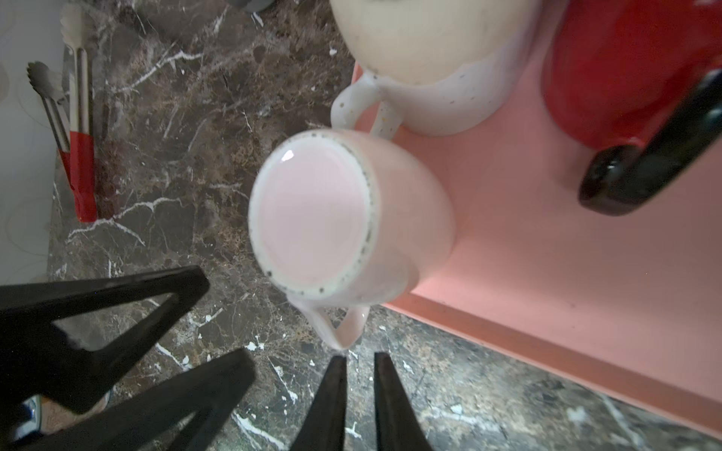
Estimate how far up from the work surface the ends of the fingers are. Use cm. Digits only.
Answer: 8.7
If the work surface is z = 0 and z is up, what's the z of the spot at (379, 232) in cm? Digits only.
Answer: 10.4
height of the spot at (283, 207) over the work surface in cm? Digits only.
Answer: 10.6
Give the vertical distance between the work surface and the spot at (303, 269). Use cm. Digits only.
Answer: 10.6
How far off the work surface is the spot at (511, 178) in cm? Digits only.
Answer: 0.0
